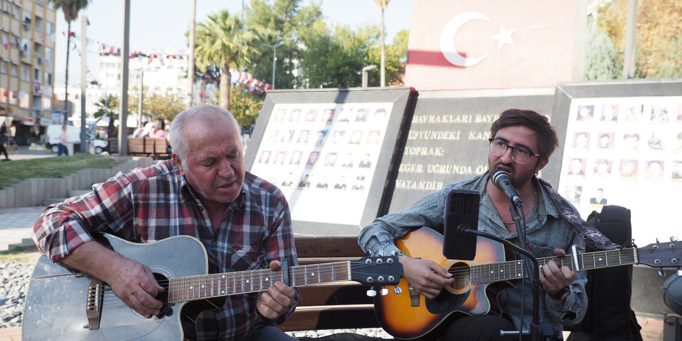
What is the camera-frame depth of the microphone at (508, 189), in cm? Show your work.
Opposite edges: (492, 173), (522, 205)
True size across the view ≈ 20.2 cm
Apparent size = √((522 − 492)² + (205 − 173)²) = 44 px
Focal length ≈ 560 px
Depth = focal length × true size / apparent size = 560 × 20.2 / 44 = 257.1 cm
